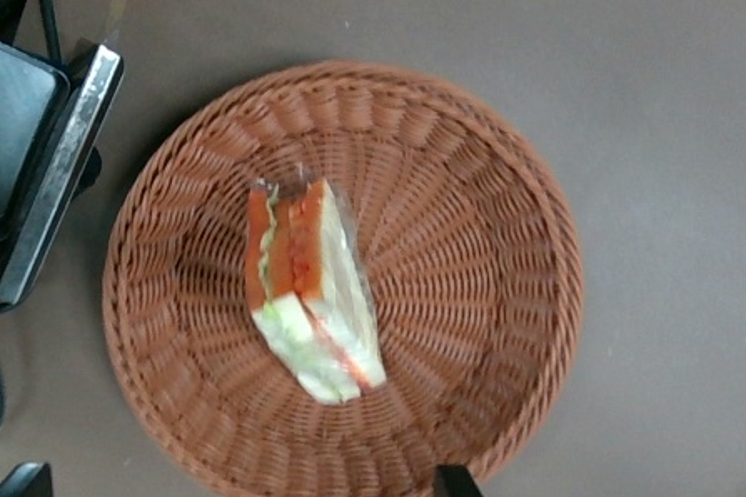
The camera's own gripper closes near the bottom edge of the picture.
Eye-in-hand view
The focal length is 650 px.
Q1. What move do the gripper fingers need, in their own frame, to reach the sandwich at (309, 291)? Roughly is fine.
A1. right: 1 inch; up: 1 inch; forward: 6 inches

